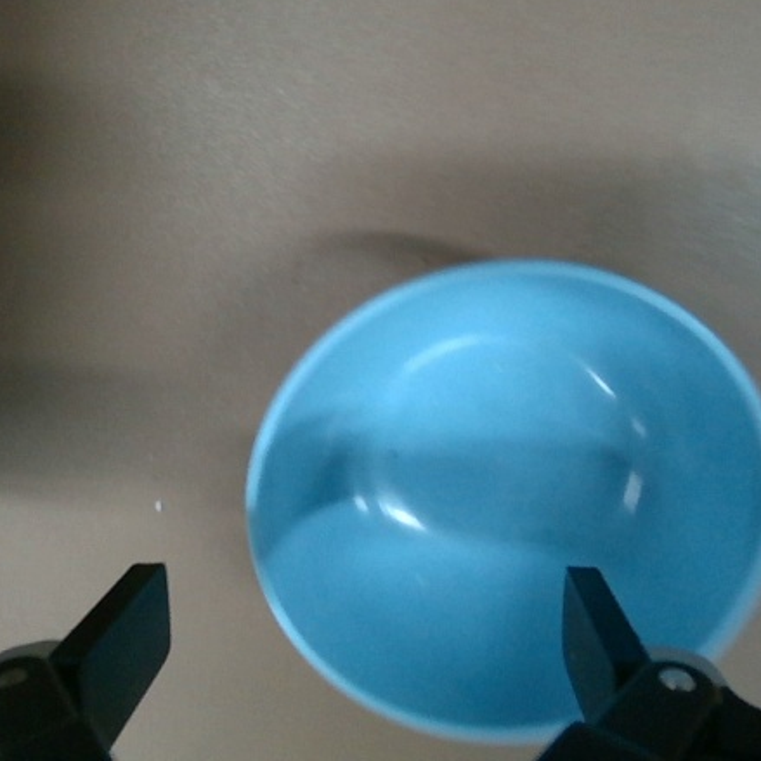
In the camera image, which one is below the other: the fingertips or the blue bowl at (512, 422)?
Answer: In the camera image, the fingertips are below the blue bowl at (512, 422).
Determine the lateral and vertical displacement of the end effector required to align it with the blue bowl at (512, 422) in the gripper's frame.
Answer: The gripper should go 0.043m to the right and 0.036m up.
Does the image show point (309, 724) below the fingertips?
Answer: Yes.
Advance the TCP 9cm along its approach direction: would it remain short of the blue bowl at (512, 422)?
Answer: no
